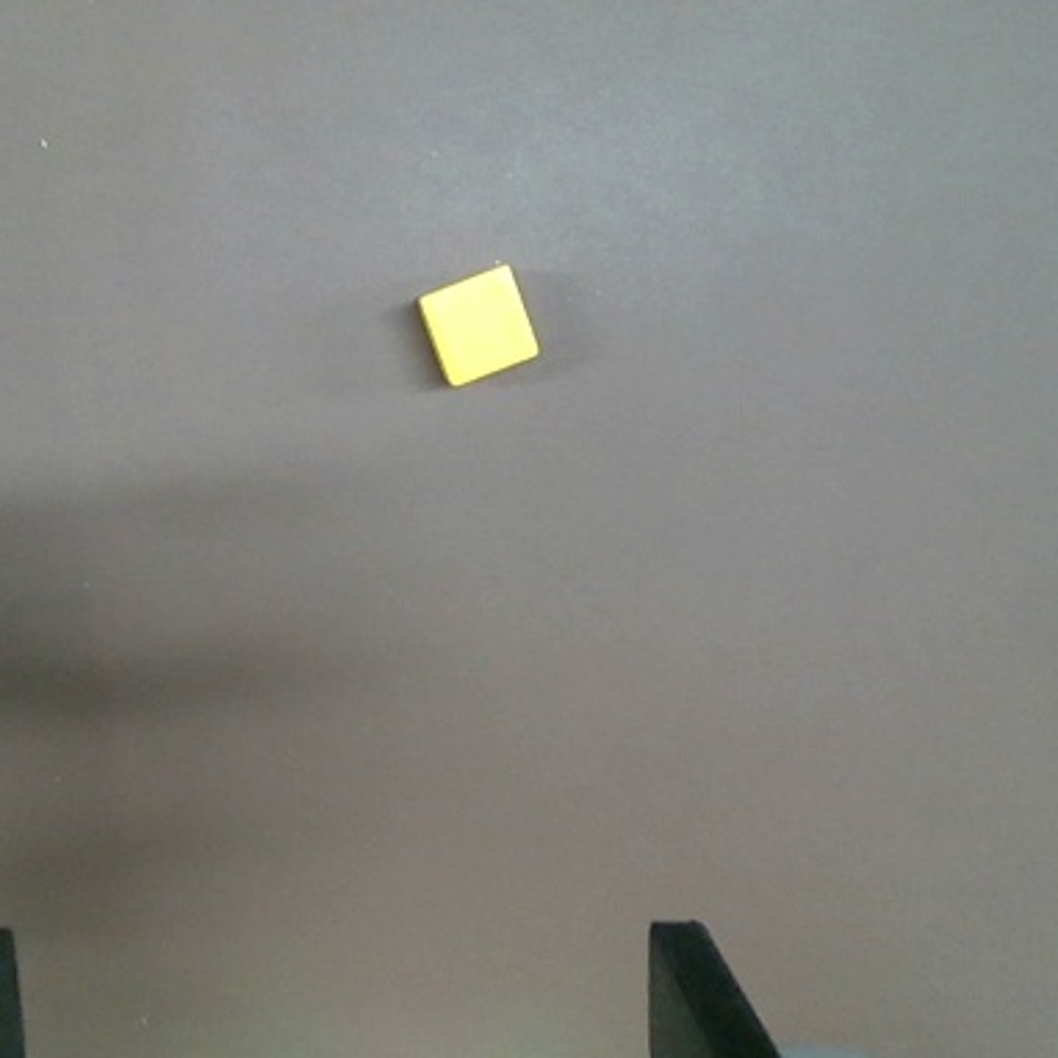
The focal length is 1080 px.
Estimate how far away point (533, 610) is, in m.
0.642
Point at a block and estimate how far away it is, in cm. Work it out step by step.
Pixel: (474, 322)
Edges: (429, 346), (527, 309)
Size in pixels = √((527 - 429)² + (346 - 309)²) = 105 px
Real size ≈ 5.5 cm
Depth = focal length × real size / size in pixels = 1080 × 5.5 / 105 = 56.6 cm
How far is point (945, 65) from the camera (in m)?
0.575
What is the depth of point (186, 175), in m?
0.583
